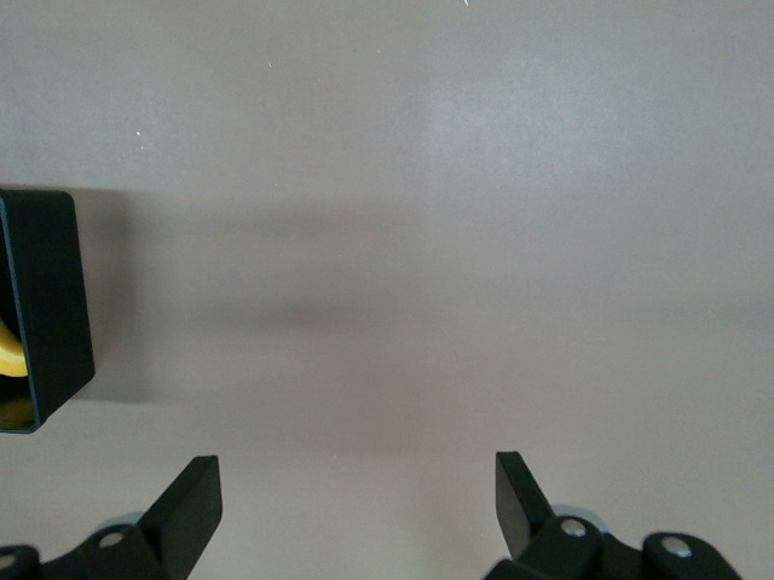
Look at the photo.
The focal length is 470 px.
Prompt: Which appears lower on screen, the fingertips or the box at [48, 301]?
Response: the fingertips

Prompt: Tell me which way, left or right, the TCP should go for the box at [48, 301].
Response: left

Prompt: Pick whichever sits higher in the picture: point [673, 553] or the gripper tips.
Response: the gripper tips

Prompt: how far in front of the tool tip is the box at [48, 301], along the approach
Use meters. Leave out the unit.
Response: 0.305

